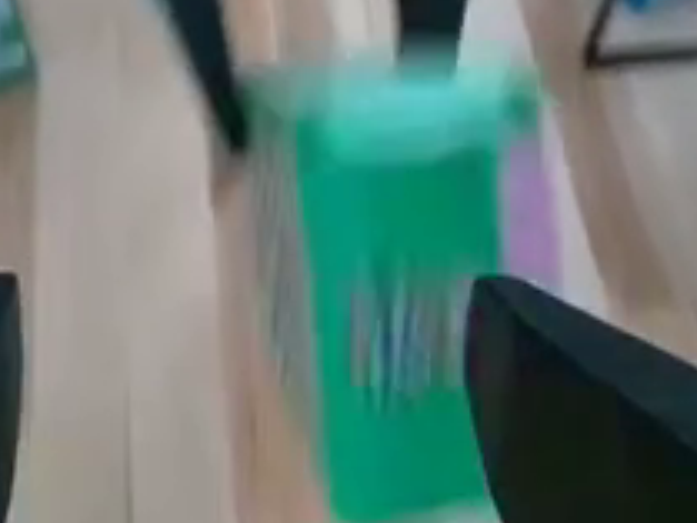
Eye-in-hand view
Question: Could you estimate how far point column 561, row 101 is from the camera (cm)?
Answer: ~57.6 cm

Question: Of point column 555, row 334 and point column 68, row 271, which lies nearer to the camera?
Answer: point column 555, row 334

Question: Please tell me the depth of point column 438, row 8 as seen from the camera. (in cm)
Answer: ~23.5 cm

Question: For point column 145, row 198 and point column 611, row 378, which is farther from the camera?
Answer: point column 145, row 198

